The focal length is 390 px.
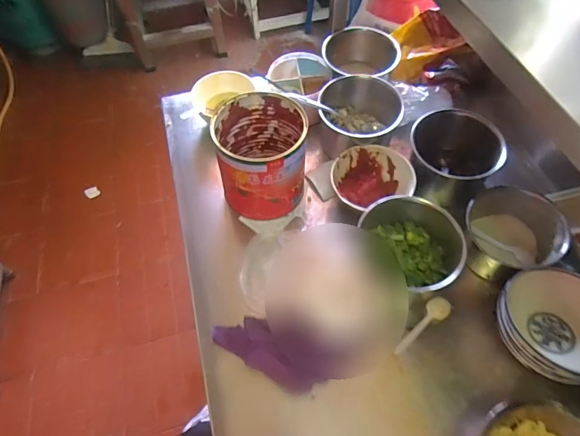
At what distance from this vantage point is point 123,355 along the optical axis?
1.344 m

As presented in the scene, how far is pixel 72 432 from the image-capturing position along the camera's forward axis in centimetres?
121.7

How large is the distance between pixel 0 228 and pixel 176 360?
95.0 centimetres

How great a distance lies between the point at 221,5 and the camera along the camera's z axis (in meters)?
2.104

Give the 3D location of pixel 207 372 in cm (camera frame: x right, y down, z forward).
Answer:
(-12.5, 23.5, 59.8)

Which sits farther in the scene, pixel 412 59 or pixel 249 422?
pixel 412 59

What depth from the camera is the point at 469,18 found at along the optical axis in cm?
43.4

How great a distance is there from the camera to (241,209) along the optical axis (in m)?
0.717

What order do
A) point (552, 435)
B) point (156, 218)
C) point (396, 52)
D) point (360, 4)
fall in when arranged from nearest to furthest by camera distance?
point (552, 435)
point (396, 52)
point (156, 218)
point (360, 4)

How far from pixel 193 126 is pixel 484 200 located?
0.587 metres

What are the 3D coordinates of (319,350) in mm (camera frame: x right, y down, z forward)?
(45, 198, 588)

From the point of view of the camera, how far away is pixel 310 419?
0.556m

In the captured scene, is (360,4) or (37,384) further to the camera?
(360,4)

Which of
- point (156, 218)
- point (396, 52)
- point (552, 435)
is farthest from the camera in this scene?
point (156, 218)

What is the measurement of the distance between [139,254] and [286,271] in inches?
40.60

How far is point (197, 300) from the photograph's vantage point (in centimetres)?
66.0

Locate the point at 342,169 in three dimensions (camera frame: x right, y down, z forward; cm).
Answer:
(9.8, -9.0, 72.7)

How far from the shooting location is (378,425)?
551 mm

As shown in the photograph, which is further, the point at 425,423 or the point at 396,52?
the point at 396,52

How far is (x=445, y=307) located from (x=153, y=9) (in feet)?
6.902

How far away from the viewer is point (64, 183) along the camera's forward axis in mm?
1664

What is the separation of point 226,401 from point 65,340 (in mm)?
993

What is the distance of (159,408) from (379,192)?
1.053 m
